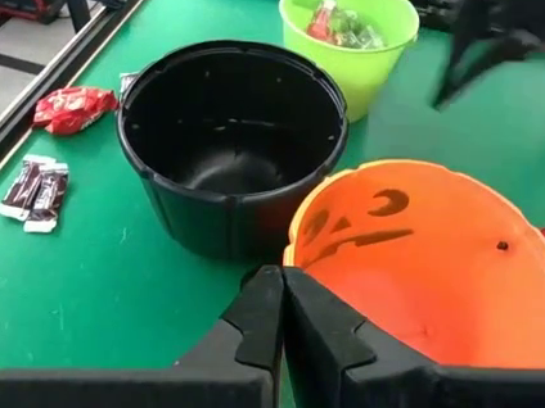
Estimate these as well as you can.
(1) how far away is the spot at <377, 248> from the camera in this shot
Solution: 366mm
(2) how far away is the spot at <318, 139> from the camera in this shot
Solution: 369mm
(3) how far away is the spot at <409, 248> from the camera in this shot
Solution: 358mm
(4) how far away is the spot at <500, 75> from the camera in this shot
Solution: 595mm
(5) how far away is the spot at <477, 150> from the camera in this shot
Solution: 508mm
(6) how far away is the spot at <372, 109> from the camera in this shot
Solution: 532mm
